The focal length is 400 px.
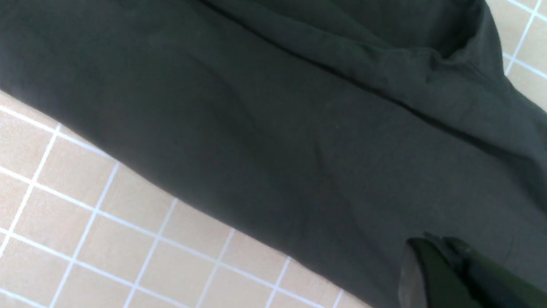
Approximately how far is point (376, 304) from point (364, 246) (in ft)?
0.147

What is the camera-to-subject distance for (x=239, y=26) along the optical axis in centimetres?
29.5

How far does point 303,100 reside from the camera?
29.9 centimetres

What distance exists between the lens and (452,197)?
0.305 m

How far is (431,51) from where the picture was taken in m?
0.302

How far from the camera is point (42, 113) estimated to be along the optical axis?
29.3 centimetres

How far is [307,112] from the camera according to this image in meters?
0.299

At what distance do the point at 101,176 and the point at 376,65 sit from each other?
0.715 ft

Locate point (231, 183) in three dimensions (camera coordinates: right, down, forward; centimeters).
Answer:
(-3.1, 2.2, 29.7)

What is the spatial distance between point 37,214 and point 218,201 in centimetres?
12.9

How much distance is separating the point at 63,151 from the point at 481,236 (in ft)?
1.039

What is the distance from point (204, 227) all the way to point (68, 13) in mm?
178

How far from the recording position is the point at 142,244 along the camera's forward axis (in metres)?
0.298

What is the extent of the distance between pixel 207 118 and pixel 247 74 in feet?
0.143

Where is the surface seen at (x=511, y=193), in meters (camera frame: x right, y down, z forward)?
(0.184, 0.030, 0.308)

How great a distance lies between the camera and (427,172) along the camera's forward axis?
0.997 ft

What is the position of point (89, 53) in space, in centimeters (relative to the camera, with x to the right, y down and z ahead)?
(-12.9, -7.0, 29.0)

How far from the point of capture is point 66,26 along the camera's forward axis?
0.946ft
